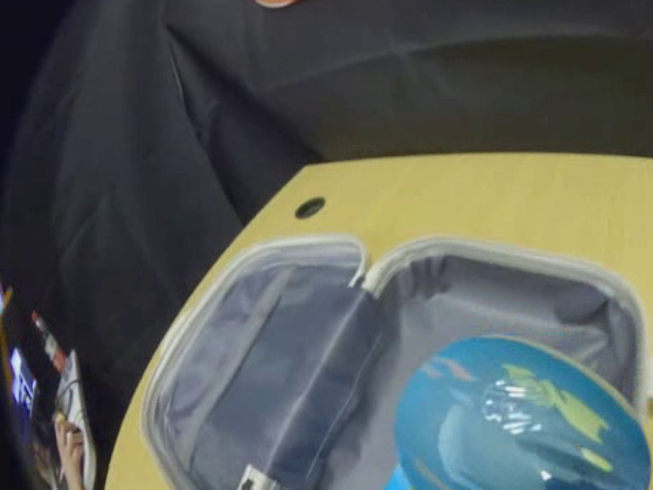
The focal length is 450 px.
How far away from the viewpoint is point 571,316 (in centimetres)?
30.4

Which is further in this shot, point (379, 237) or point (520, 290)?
point (379, 237)

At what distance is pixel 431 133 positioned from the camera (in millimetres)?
672

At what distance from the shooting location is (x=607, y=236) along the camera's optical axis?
0.397 m

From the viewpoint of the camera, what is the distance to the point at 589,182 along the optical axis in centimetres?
47.9

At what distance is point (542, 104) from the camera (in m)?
0.557

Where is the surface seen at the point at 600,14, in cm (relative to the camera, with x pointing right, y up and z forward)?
(28.8, 34.8, 42.1)

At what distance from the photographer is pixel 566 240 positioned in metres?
0.414

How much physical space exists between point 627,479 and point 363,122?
27.41 inches

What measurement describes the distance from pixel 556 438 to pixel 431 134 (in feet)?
2.181

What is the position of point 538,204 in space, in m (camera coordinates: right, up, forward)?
(0.240, 0.060, 0.479)

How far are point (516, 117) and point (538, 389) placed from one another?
0.614 meters

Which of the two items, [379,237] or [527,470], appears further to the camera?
[379,237]

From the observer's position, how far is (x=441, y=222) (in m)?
0.519

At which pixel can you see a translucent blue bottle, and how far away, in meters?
(522, 460), 0.062 meters

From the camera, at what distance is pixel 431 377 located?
8.3 cm

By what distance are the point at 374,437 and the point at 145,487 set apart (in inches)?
10.76

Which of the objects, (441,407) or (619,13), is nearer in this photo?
(441,407)
